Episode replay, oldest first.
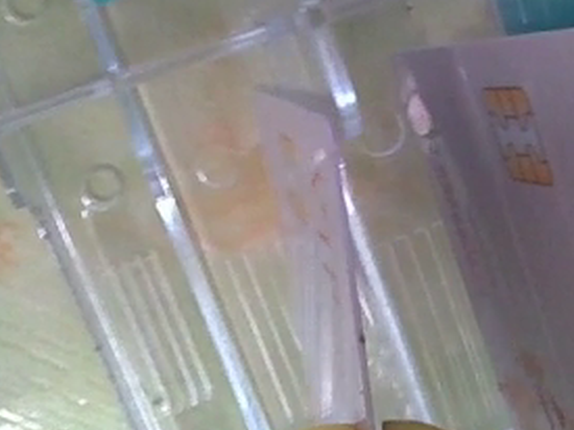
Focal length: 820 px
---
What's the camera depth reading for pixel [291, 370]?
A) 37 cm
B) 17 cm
B
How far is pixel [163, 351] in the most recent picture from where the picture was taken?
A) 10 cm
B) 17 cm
B
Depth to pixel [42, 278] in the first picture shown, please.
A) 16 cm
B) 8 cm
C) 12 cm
A
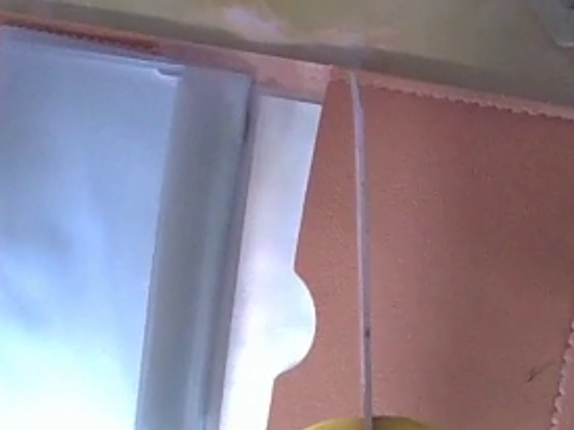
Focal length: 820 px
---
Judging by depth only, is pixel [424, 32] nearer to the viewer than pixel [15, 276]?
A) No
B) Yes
B
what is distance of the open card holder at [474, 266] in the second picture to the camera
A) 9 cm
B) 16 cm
B
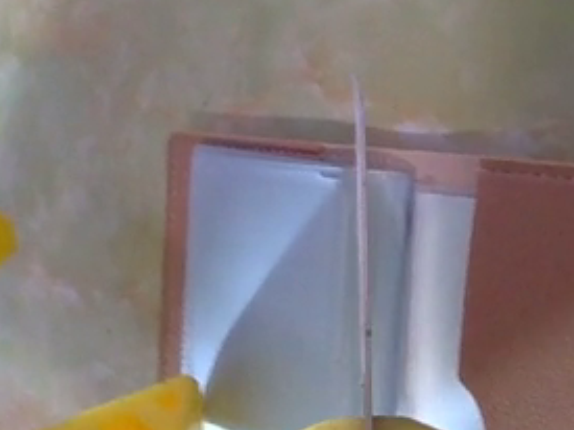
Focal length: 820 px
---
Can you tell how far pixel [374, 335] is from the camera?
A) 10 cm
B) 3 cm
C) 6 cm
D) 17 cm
D
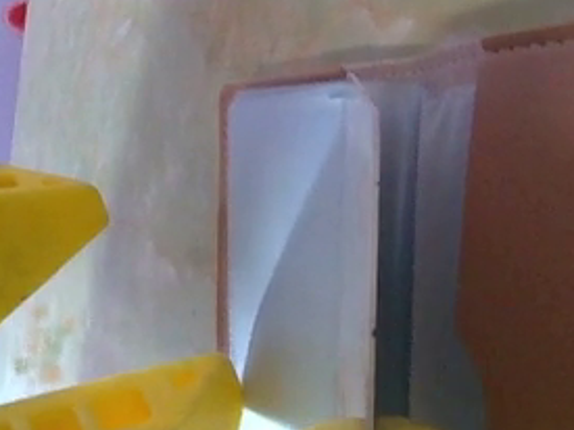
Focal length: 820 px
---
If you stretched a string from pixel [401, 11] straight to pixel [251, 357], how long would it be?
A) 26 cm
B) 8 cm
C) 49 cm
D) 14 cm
B
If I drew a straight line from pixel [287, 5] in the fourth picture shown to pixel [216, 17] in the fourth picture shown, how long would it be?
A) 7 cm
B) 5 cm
B
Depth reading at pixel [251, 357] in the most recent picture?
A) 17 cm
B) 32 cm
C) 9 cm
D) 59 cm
A
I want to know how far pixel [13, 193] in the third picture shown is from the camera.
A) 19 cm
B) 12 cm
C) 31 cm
C
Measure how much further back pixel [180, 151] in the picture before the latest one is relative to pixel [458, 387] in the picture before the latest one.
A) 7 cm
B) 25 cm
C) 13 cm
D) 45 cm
A
